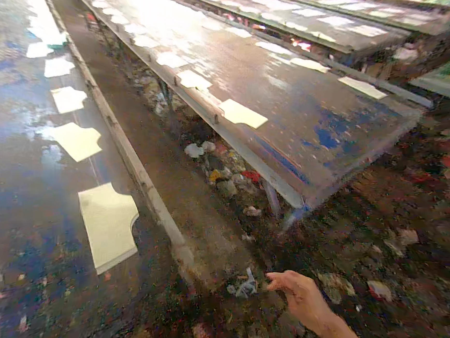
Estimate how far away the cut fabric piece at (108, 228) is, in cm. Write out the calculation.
Endpoints: (102, 184), (121, 262)
Actual size ≈ 29.0 cm
Size in pixels = √((121 − 102)² + (262 − 184)²) = 80 px
Focal length ≈ 190 px
Depth = focal length × actual size / size in pixels = 190 × 29.0 / 80 = 68.9 cm
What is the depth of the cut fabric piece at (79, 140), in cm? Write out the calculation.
Endpoints: (65, 124), (93, 155)
Actual size ≈ 21.7 cm
Size in pixels = √((93 − 65)² + (155 − 124)²) = 42 px
Depth = focal length × actual size / size in pixels = 190 × 21.7 / 42 = 98.2 cm
